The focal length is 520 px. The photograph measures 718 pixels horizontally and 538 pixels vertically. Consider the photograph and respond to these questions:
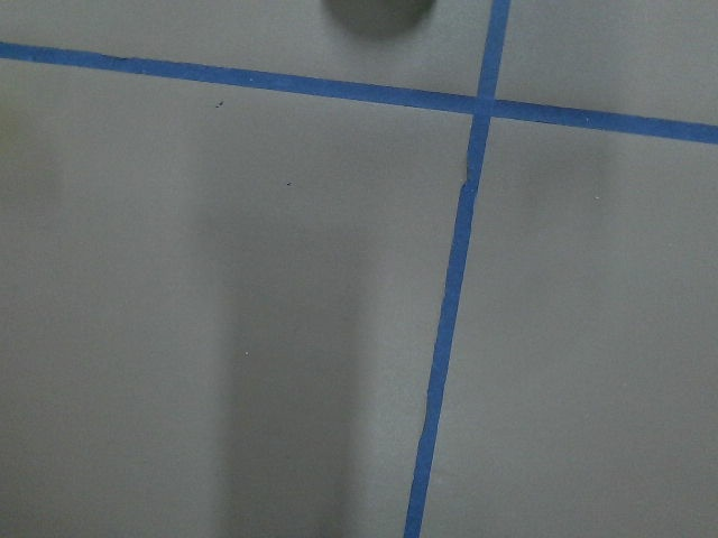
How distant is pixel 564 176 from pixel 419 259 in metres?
0.097

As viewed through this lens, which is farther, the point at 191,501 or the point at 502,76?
the point at 191,501

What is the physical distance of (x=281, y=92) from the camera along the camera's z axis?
1.034 ft

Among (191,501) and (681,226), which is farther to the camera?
(191,501)

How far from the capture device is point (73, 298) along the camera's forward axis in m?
0.346

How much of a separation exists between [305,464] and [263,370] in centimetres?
6.8

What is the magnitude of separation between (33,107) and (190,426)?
232mm

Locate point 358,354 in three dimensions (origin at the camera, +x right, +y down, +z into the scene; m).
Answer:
(-0.001, 0.055, 0.326)

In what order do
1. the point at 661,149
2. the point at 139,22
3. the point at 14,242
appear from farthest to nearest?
the point at 14,242
the point at 139,22
the point at 661,149

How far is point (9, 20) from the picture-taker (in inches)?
13.04

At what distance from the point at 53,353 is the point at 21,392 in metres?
0.039

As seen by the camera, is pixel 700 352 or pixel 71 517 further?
pixel 71 517

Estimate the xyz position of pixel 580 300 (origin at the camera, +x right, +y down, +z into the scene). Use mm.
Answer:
(130, 20, 307)

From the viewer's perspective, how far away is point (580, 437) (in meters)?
0.315

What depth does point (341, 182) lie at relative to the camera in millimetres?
316

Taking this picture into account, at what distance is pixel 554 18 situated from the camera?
293 mm

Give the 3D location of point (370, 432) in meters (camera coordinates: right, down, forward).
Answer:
(0.007, 0.105, 0.331)

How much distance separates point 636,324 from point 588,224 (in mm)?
65

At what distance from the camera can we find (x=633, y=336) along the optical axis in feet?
1.002

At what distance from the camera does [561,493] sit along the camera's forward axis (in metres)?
0.320

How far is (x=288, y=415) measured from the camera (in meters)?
0.336

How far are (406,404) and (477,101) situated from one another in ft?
0.618

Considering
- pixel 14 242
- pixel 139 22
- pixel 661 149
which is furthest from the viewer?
pixel 14 242
